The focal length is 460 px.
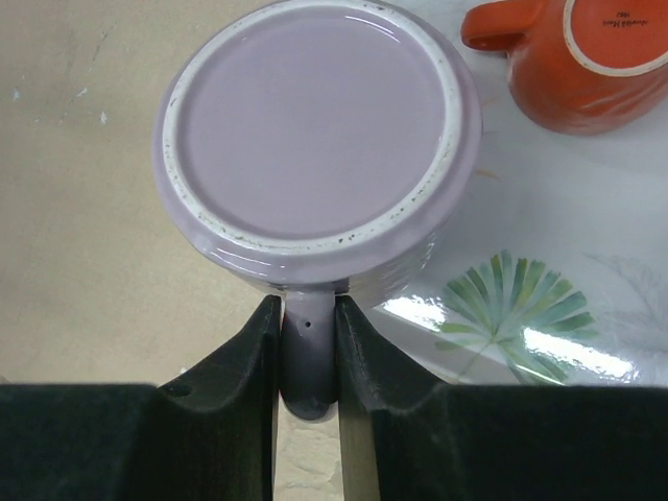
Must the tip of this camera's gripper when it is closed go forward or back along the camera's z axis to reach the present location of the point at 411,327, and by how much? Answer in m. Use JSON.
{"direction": "forward", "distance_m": 0.084}

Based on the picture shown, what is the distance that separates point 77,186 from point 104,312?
0.275ft

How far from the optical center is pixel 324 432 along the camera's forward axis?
262 mm

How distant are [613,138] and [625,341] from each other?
9.0cm

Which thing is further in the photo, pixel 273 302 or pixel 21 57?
pixel 21 57

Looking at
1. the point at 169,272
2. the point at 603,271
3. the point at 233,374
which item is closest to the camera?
the point at 233,374

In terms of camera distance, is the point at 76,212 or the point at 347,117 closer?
the point at 347,117

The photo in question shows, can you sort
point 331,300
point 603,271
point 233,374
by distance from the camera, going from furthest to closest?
1. point 603,271
2. point 331,300
3. point 233,374

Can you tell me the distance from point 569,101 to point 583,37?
2.5 cm

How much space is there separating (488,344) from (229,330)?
0.15 m

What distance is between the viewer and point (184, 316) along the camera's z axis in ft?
0.90

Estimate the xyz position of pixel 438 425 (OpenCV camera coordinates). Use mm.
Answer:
(8, 13, 34)

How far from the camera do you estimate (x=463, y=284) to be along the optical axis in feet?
0.73

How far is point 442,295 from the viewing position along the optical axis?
0.23 m

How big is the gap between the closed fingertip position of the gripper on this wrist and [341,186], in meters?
0.04

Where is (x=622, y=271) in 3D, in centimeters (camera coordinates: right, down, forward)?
(12.7, 0.9, 20.4)

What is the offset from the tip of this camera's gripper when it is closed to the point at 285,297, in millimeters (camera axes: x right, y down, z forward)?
(-6, -4, -20)

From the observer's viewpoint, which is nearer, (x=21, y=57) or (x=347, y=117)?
(x=347, y=117)

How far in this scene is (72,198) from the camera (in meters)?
0.29

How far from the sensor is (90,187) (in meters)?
0.28

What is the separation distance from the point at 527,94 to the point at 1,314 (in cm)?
36.5

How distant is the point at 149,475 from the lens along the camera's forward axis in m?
0.03

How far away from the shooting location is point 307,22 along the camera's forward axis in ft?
0.46

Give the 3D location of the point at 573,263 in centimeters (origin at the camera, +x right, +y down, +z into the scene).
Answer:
(10.8, 0.6, 20.9)

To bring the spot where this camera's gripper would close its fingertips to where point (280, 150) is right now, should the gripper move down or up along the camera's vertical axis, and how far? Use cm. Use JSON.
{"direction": "up", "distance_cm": 4.6}

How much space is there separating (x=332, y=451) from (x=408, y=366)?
199 mm

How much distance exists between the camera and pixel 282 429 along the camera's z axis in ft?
0.88
